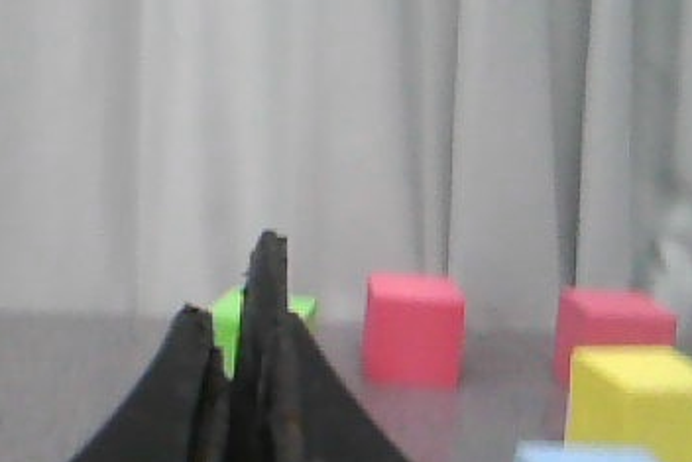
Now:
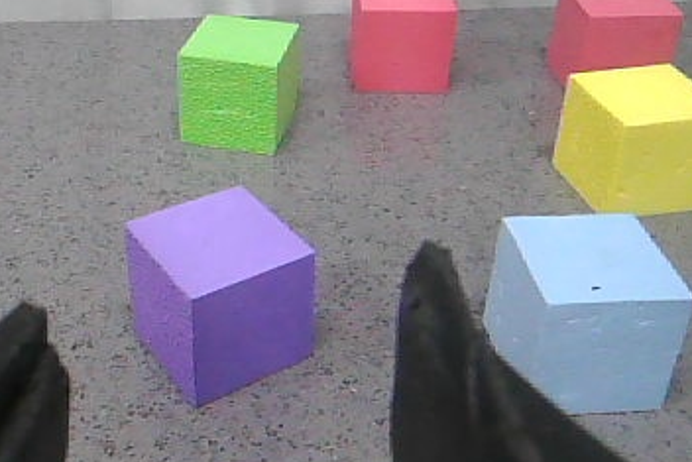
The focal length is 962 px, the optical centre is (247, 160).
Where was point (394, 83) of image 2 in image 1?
[405, 374]
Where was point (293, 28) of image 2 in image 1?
[311, 306]
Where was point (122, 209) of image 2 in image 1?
hidden
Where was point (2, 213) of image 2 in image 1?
[19, 453]
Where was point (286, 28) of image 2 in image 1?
[304, 305]
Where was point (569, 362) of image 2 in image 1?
out of view
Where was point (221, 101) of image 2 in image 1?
hidden
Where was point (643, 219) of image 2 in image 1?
out of view
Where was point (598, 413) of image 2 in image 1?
out of view
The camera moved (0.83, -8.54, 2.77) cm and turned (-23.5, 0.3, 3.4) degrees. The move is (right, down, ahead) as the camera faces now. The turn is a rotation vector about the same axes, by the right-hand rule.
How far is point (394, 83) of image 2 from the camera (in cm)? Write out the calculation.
In image 1: (405, 374)
Lens distortion: small
Without the rotation = (405, 374) rotated by (23.5, -0.3, -3.4) degrees = (400, -36)
Parallax in y = -36 - 83 = -119 px
Pixels from centre = -36 - 160 = -196 px
Depth = (focal length * move down - pixels from centre * move ahead) / parallax = (962 * (-8.54) - (-196) * 2.77) / (-119) = (-8215.48 - (-542.92)) / (-119) = -7672.56 / (-119) = 64.5 cm
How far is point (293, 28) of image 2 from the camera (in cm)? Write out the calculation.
In image 1: (311, 306)
Lens distortion: small
Without the rotation = (311, 306) rotated by (23.5, -0.3, -3.4) degrees = (304, -99)
Parallax in y = -99 - 28 = -127 px
Pixels from centre = -99 - 160 = -259 px
Depth = (focal length * move down - pixels from centre * move ahead) / parallax = (962 * (-8.54) - (-259) * 2.77) / (-127) = (-8215.48 - (-717.43)) / (-127) = -7498.05 / (-127) = 59.0 cm
